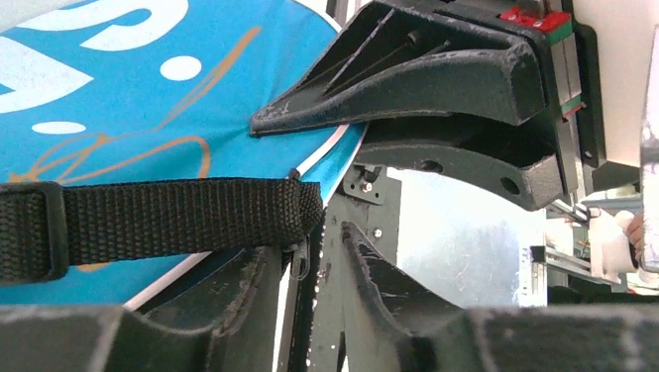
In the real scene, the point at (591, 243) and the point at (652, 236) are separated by 97.5 cm, point to point.
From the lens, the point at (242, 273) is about 9.6 cm away.
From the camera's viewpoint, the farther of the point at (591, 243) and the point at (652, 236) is the point at (591, 243).
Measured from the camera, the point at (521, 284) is 73.5 cm away.
